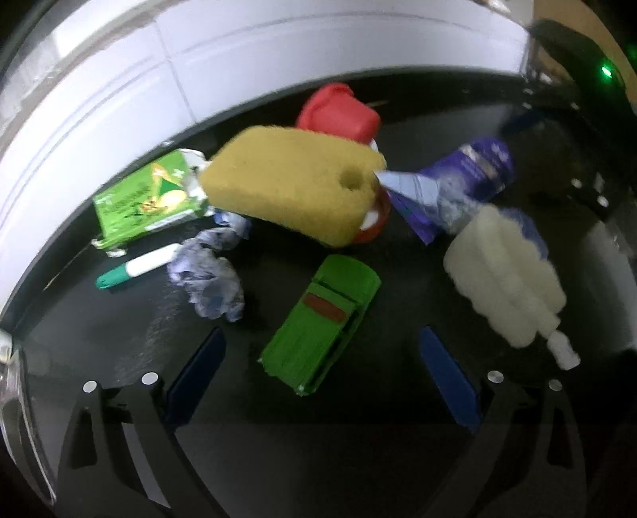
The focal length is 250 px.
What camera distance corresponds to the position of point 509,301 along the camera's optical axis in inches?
3.79

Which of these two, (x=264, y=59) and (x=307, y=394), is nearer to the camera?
(x=307, y=394)

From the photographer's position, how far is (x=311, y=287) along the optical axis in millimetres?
122

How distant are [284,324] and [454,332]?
9.9 centimetres

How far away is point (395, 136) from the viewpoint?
21.0 centimetres

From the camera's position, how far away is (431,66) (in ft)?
0.754

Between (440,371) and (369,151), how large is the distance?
0.126 meters

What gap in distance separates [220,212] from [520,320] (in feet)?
0.643

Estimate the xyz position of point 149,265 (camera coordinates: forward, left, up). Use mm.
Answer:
(154, 129, -5)

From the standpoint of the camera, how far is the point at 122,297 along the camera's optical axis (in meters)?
0.152

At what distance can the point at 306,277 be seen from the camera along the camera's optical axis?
15.0 centimetres

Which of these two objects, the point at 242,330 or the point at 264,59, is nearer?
the point at 242,330

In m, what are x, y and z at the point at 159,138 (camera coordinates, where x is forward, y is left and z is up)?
(0.175, 0.151, 0.114)

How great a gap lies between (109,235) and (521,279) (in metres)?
0.291

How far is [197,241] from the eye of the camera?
0.440 feet

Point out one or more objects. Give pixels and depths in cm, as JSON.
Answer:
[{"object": "red cup", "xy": [339, 114], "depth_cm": 14.8}, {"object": "stick", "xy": [506, 279], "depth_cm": 9.5}]

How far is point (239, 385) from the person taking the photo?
0.121 metres

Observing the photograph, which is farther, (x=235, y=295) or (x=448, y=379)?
(x=235, y=295)
